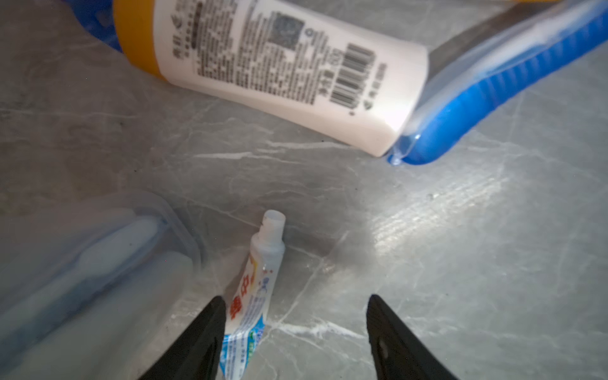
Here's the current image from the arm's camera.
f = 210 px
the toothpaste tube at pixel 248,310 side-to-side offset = Left 2.5 cm
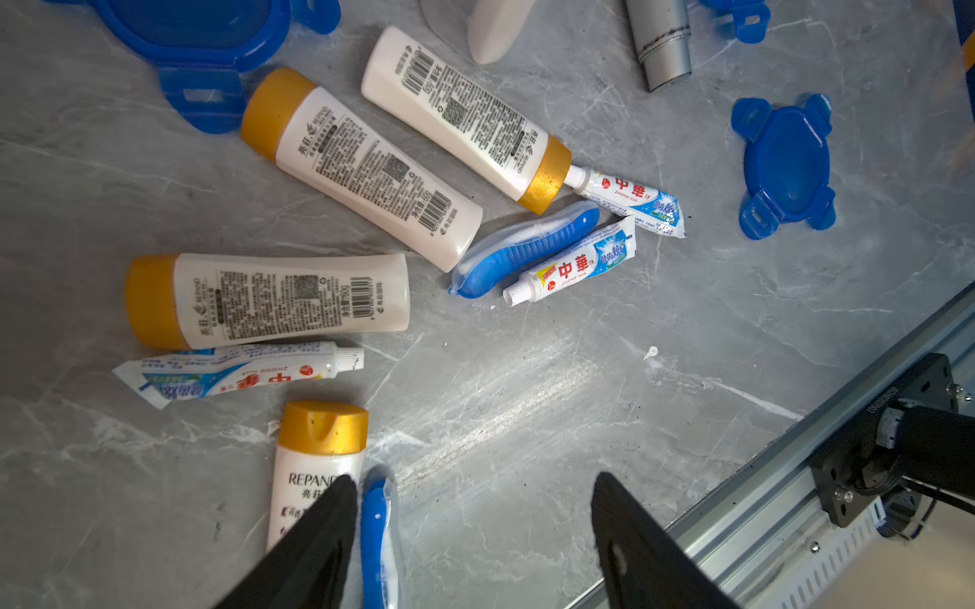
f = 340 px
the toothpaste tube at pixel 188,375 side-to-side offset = Left 13.2 cm
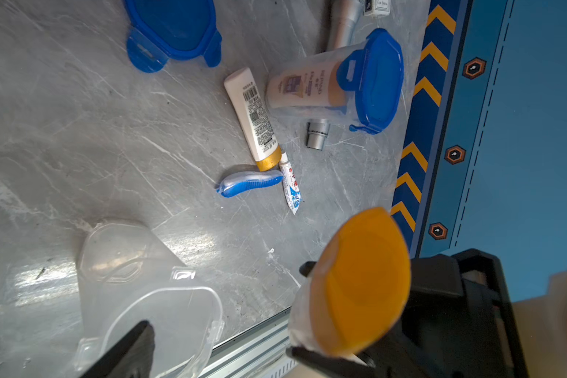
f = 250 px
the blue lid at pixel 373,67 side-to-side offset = Right 10.1 cm
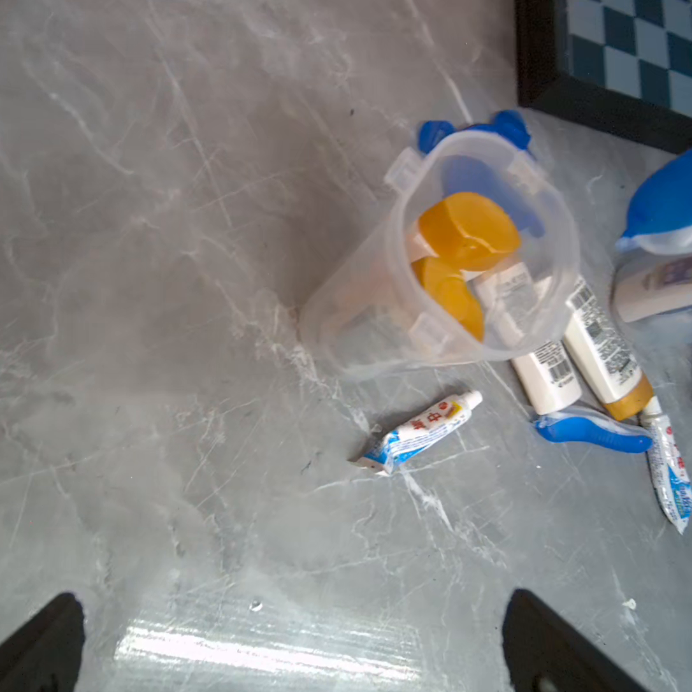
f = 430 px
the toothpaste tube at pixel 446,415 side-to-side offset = Right 10.1 cm
